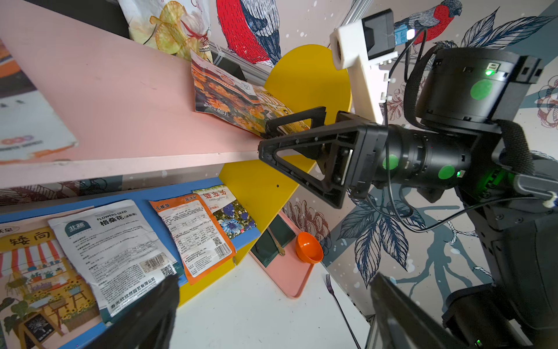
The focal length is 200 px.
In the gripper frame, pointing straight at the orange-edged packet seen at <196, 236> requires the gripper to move down.
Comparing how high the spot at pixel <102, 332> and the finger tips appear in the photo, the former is lower.
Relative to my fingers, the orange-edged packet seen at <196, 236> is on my left.
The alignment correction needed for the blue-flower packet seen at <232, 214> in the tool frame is 105 millimeters left and 224 millimeters down.
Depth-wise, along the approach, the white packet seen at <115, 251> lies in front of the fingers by 148 millimeters.
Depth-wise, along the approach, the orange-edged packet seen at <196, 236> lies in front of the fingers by 234 millimeters.
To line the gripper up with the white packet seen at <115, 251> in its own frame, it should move 239 millimeters left and 145 millimeters down.
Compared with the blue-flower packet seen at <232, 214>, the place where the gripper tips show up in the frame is lower.
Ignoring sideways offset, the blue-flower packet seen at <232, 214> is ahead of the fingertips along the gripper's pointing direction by 326 millimeters.
